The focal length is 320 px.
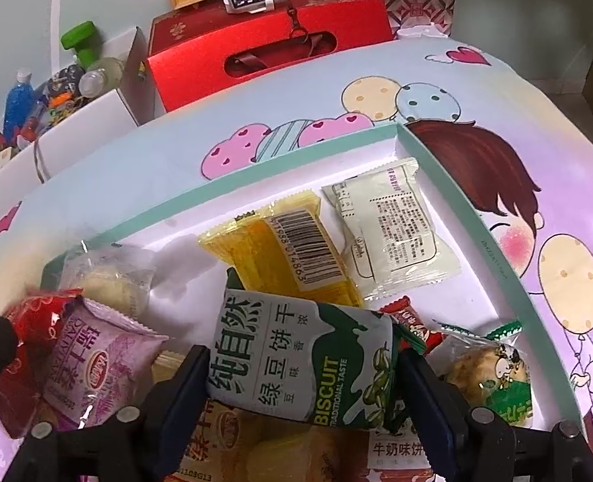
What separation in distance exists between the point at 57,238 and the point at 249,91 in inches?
9.66

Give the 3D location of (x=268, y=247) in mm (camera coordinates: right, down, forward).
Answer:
(-13, 3, 152)

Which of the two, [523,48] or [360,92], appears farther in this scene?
[523,48]

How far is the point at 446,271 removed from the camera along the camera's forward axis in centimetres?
17.4

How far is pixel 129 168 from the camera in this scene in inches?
11.17

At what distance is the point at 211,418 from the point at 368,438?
2.71 inches

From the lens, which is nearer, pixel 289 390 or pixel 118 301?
pixel 289 390

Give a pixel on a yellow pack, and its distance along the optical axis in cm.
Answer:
[286, 246], 15.0 cm

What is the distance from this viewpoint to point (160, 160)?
0.279 meters

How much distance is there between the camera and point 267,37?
357 millimetres

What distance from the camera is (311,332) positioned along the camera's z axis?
100mm

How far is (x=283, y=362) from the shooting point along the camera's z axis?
0.098 m

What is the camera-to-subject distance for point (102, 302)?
0.523 feet

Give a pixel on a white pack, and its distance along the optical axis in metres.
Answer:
(393, 228), 0.176 metres

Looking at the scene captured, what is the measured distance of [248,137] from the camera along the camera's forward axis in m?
0.269

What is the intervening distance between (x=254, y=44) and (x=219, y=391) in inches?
15.81

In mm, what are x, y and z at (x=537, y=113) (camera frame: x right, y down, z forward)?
(230, -129, 230)

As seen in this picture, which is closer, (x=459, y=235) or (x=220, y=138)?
(x=459, y=235)

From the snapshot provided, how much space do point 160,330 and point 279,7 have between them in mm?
407

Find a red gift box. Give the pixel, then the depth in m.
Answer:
[270,47], 0.368 m
